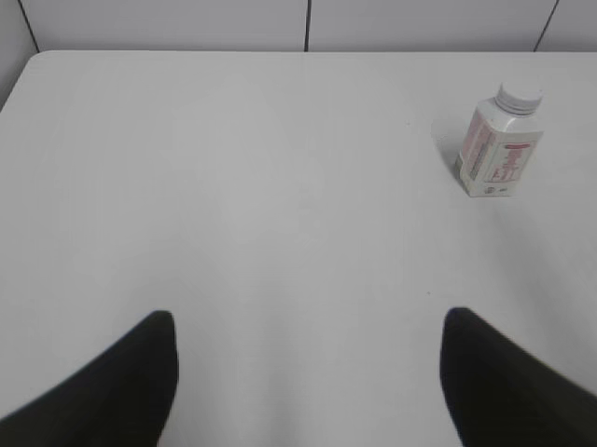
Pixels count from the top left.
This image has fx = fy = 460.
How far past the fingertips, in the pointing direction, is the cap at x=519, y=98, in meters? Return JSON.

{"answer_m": 0.294}

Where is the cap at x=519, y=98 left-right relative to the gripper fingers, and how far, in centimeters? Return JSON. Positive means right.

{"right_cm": 17.9}

